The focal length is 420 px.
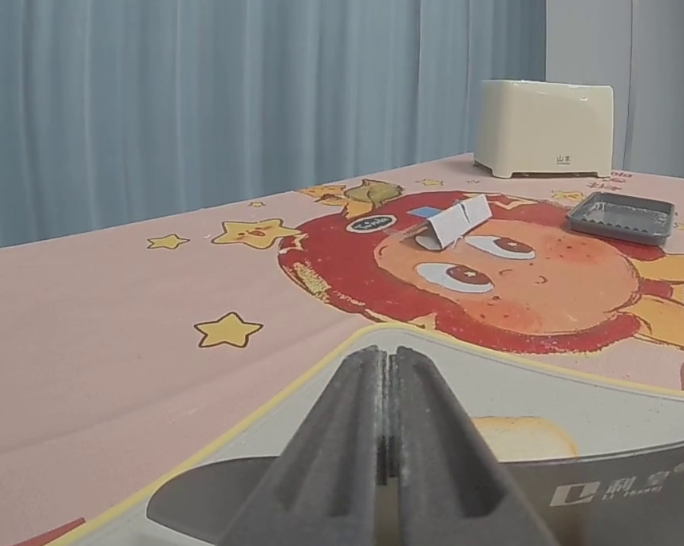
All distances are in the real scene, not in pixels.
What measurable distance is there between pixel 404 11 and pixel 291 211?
1.160 m

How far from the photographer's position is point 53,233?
0.764 m

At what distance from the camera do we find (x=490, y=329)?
9.16 inches

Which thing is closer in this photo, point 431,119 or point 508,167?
point 508,167

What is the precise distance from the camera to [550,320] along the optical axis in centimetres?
23.8

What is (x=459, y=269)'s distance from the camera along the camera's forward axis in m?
0.312

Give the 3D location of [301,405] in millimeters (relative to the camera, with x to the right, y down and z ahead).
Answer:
(-17, 56, 178)

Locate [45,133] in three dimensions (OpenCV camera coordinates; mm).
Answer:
(-581, -232, 682)

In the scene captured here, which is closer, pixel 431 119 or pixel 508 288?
pixel 508 288

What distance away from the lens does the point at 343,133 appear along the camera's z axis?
1.228 meters

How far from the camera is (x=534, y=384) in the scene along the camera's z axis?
0.183 m

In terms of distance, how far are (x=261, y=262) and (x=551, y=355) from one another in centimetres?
20.9

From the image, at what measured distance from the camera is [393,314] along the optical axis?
0.252 metres

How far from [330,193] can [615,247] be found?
0.332 m

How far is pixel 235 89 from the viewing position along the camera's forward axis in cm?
91.4

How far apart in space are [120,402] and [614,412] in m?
0.207

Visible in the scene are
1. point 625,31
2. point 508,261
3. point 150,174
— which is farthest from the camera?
point 625,31

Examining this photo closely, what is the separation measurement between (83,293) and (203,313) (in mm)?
87

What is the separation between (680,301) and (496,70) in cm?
196.3

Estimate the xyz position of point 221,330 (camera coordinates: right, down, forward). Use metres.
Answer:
(-0.066, 0.033, 0.232)

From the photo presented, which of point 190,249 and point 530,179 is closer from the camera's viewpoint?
point 190,249

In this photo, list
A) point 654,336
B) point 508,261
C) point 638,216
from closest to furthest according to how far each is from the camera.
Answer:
point 654,336 → point 508,261 → point 638,216

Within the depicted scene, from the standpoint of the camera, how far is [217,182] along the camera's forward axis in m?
0.977
